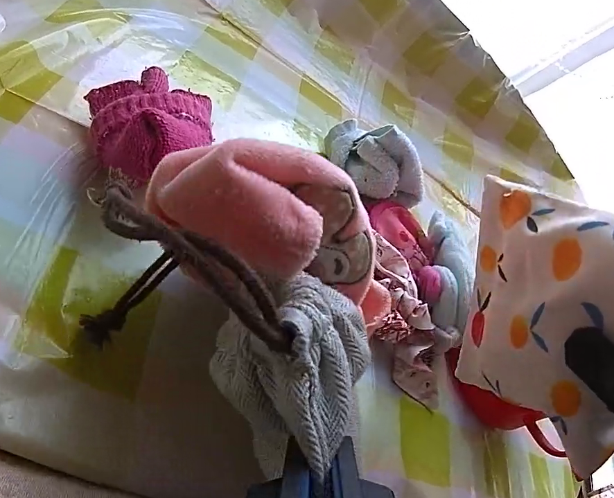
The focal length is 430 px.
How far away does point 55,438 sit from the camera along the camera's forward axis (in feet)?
0.409

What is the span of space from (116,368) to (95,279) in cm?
4.2

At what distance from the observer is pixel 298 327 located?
0.114 meters

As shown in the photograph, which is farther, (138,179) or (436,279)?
(436,279)

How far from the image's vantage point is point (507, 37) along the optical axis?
26.04 inches

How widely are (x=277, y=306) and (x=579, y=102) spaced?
2.674 ft

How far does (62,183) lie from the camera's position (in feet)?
0.611

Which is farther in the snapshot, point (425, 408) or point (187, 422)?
point (425, 408)

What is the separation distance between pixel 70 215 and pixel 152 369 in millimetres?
84

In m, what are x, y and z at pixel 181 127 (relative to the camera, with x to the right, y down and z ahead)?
(-0.056, -0.057, 0.185)

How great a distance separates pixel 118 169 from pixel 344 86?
370 millimetres

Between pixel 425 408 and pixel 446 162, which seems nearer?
pixel 425 408

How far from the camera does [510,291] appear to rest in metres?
0.170

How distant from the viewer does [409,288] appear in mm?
273

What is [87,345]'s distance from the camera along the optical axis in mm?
155

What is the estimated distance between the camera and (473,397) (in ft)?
1.035

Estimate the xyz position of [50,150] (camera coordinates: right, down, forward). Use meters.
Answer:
(-0.131, -0.058, 0.190)

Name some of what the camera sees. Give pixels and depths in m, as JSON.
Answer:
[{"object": "fruit-print cloth bag", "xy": [566, 289], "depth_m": 0.140}, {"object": "pale blue sock", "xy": [382, 161], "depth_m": 0.315}, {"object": "grey drawstring pouch", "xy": [303, 372], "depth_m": 0.111}]
